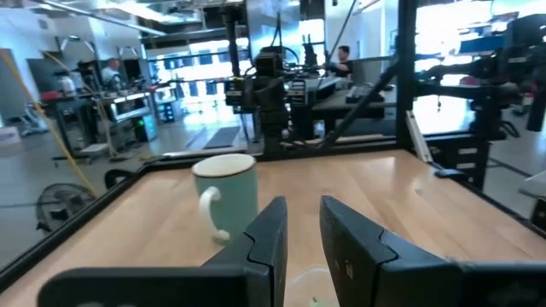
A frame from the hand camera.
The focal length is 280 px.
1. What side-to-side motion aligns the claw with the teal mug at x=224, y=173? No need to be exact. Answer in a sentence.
The lateral move that lines the hand up with the teal mug at x=224, y=173 is 8 centimetres left.
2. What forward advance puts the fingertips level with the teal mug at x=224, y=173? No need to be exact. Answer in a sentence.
Only counting the approach direction, the teal mug at x=224, y=173 is forward of the fingertip plane by 25 centimetres.
